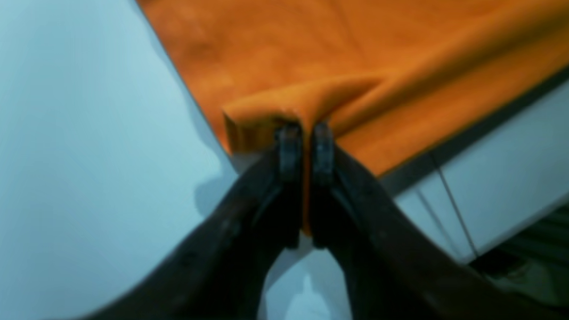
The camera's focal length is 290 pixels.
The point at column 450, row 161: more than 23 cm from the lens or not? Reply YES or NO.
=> NO
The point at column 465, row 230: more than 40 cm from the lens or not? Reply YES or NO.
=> NO
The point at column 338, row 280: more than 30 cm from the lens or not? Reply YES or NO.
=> NO
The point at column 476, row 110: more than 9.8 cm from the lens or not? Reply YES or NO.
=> YES
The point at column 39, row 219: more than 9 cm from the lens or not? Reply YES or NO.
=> YES
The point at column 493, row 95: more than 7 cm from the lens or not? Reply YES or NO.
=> YES
